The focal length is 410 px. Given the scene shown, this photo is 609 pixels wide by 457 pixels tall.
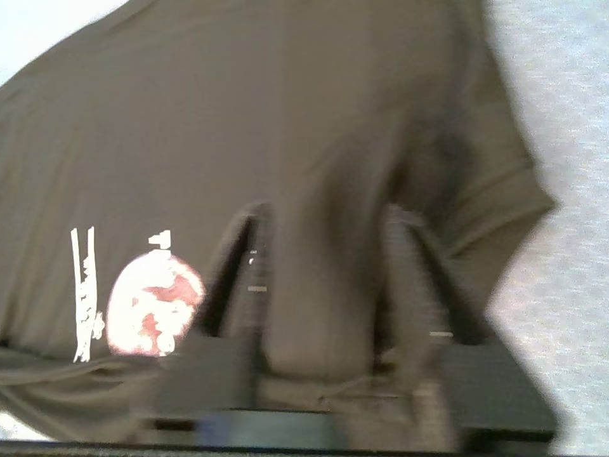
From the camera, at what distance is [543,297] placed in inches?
6.81

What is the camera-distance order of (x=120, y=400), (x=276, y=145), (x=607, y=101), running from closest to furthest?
(x=607, y=101), (x=276, y=145), (x=120, y=400)

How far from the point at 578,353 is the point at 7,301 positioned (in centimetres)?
50.4

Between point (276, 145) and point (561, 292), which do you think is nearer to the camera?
point (561, 292)

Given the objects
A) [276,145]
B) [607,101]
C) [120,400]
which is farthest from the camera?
[120,400]

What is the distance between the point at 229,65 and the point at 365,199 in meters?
0.138

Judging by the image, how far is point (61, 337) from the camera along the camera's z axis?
0.376 metres

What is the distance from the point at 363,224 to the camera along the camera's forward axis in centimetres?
19.8

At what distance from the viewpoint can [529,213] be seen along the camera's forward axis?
17.5 centimetres

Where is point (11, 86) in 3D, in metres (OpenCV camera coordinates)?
(-0.315, -0.153, 0.427)

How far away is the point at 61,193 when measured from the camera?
38.0 centimetres

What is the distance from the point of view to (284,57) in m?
0.238

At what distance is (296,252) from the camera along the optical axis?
0.708ft

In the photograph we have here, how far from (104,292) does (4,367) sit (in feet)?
0.640

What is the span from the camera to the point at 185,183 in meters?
0.286

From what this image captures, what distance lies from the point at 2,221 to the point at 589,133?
0.530 m

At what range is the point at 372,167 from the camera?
7.84 inches

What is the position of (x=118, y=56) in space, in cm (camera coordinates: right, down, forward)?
(-15.8, -14.6, 34.2)

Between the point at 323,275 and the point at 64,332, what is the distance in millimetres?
297

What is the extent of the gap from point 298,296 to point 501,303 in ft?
0.314

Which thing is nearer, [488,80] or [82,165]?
[488,80]

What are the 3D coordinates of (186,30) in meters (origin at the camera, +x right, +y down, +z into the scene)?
(-0.086, -0.144, 0.294)

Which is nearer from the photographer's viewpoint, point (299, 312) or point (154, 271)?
point (299, 312)
